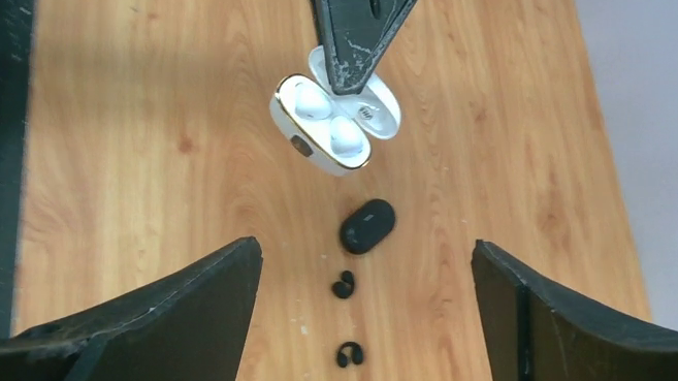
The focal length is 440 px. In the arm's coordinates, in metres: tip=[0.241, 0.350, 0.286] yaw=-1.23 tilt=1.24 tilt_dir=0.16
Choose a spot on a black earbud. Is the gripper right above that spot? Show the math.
Black earbud: at (350, 345)
Going straight down, the gripper lands at: (231, 307)
Gap right in the picture ≈ 0.109 m
Gap up in the picture ≈ -0.031 m
Picture right, in the arm's axes = (cos(yaw), sin(yaw)) = (cos(-1.23), sin(-1.23)) = (0.334, -0.942)
Picture up, in the arm's axes = (-sin(yaw), cos(yaw)) = (0.942, 0.334)
Move = gap right × picture right + gap up × picture up = 0.109 × (0.334, -0.942) + (-0.031) × (0.942, 0.334) = (0.007, -0.113) m
Target = tip + move = (0.241, 0.350) + (0.007, -0.113) = (0.248, 0.237) m
Length of the move = √(0.007² + (-0.113)²) = 0.113 m
Lined up (within 0.02 m)? 0.113 ≥ 0.02, so no
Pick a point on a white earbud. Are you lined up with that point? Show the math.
White earbud: at (313, 101)
Going straight down, the gripper lands at: (231, 307)
Gap right in the picture ≈ -0.010 m (measured in the arm's xy plane; from this camera angle, the point appears right of the landing spot)
Gap up in the picture ≈ 0.073 m
Picture right, in the arm's axes = (cos(yaw), sin(yaw)) = (cos(-1.23), sin(-1.23)) = (0.334, -0.942)
Picture up, in the arm's axes = (-sin(yaw), cos(yaw)) = (0.942, 0.334)
Move = gap right × picture right + gap up × picture up = -0.010 × (0.334, -0.942) + 0.073 × (0.942, 0.334) = (0.065, 0.034) m
Target = tip + move = (0.241, 0.350) + (0.065, 0.034) = (0.306, 0.384) m
Length of the move = √(0.065² + 0.034²) = 0.073 m
Lined up (within 0.02 m)? 0.073 ≥ 0.02, so no
